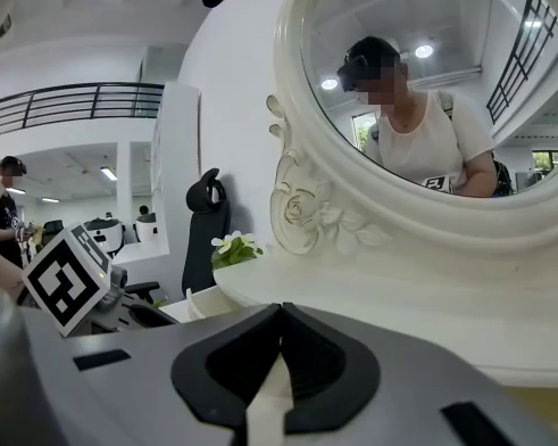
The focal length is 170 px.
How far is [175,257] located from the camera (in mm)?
954

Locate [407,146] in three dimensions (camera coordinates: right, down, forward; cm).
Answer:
(15.6, -9.3, 16.7)

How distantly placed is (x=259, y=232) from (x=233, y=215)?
20.2 centimetres

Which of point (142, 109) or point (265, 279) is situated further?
point (142, 109)

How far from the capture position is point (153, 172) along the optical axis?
1413 millimetres

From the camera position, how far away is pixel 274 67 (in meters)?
0.272

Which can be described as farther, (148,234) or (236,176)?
(148,234)

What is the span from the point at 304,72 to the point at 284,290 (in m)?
0.358

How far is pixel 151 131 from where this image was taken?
8.019 ft

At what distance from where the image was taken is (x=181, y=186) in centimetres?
98.9

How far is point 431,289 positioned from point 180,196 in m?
1.176

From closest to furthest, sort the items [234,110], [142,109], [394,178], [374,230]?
1. [394,178]
2. [374,230]
3. [234,110]
4. [142,109]

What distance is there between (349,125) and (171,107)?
1255mm

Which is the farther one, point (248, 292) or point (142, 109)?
point (142, 109)

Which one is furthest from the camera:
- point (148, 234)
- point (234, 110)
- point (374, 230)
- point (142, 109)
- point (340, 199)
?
point (142, 109)

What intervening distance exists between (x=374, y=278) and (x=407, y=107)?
22.6 centimetres

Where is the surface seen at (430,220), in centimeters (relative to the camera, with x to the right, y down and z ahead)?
(15.3, -0.2, 13.9)

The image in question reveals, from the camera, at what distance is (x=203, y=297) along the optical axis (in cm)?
26.1

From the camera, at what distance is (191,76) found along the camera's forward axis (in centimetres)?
138.6

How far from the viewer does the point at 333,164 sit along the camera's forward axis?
215 millimetres

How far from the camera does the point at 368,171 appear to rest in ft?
0.597

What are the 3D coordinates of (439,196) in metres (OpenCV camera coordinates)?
(0.159, -0.026, 0.130)

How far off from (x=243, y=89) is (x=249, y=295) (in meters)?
0.701
